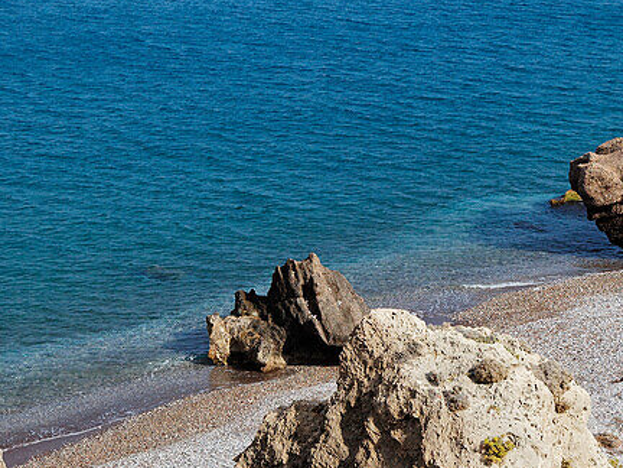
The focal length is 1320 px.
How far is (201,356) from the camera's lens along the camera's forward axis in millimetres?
27921

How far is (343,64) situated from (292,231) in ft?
61.0

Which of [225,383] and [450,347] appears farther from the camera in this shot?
[225,383]

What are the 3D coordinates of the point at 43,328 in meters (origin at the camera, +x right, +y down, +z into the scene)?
(-5.76, 2.02, 29.36)

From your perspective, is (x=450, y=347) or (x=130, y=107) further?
(x=130, y=107)

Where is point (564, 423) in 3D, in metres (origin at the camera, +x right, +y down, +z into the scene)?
(2.67, 2.00, 13.88)

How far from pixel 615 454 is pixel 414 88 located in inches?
1187

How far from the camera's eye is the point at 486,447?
1291cm

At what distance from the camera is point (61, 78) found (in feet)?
163

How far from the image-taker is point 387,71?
50537mm

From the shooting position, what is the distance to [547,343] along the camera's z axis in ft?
87.4

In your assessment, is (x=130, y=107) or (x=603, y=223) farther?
(x=130, y=107)

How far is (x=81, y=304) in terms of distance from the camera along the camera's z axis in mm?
30535

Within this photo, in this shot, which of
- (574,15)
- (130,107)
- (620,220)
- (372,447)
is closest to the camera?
(372,447)

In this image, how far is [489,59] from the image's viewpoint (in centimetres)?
5205

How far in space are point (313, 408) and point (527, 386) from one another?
8.55 feet

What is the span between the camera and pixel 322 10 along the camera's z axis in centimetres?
6221

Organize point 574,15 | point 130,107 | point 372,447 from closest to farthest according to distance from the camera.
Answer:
1. point 372,447
2. point 130,107
3. point 574,15

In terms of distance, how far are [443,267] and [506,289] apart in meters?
2.14

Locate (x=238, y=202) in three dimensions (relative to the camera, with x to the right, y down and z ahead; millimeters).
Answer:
(-1992, -870, 36783)

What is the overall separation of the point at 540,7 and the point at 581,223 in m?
28.7

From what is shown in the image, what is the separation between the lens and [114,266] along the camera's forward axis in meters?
32.5

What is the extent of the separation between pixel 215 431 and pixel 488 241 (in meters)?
12.1
